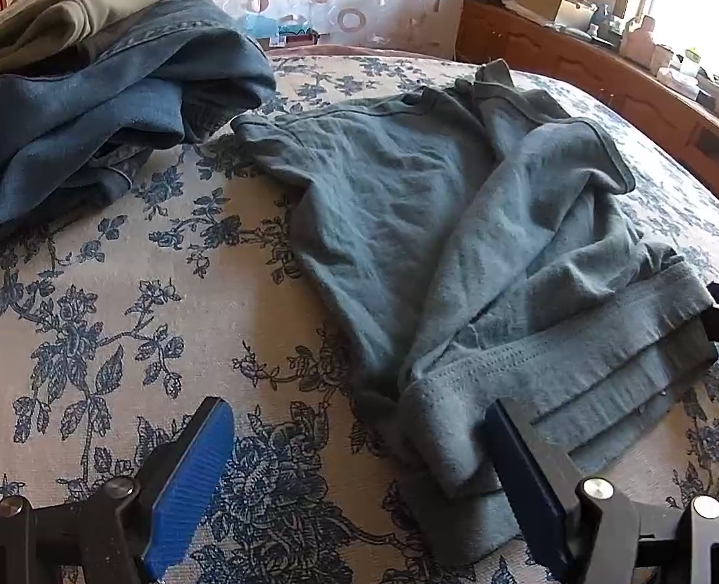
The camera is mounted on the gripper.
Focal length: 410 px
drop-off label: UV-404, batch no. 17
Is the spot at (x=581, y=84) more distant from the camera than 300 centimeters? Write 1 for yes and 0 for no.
0
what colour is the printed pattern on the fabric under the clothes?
The pattern is dark blue.
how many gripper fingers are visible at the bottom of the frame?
There are two gripper fingers.
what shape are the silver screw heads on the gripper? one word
Round
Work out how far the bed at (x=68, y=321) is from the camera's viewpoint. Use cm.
Estimated at 13.4 centimeters.
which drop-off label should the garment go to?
Label UV-404
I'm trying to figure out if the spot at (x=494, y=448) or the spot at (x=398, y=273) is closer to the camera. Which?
Looks like the spot at (x=494, y=448).
